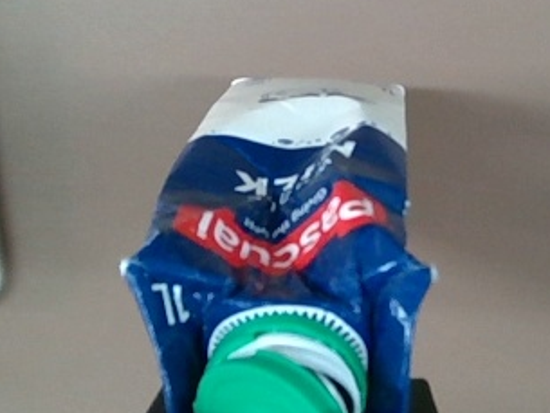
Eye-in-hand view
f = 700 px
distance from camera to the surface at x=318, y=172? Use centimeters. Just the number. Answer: 15
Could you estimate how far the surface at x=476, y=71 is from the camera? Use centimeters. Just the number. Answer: 36
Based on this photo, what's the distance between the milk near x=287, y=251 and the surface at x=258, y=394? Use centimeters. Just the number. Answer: 3
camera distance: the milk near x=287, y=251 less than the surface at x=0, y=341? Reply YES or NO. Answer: YES
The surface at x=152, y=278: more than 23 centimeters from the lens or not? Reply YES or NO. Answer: NO
